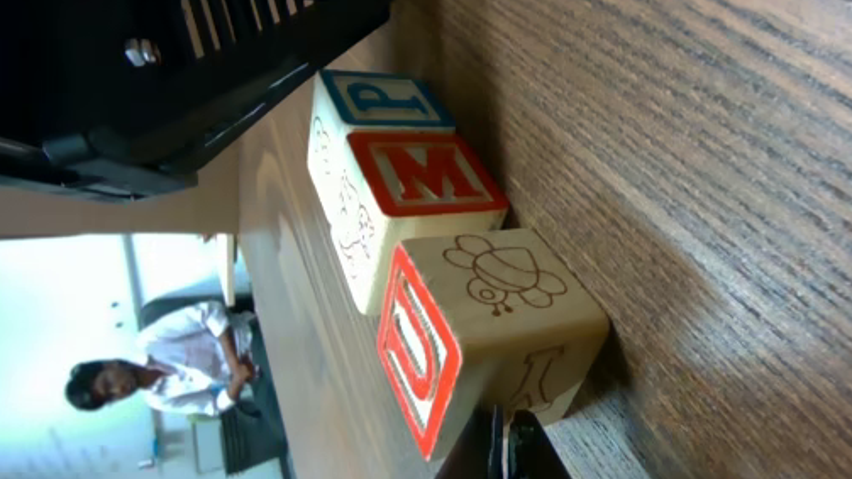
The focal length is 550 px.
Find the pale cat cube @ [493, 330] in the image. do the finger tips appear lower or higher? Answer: Lower.
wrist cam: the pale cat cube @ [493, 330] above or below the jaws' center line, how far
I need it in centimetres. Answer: Up by 2.0cm.
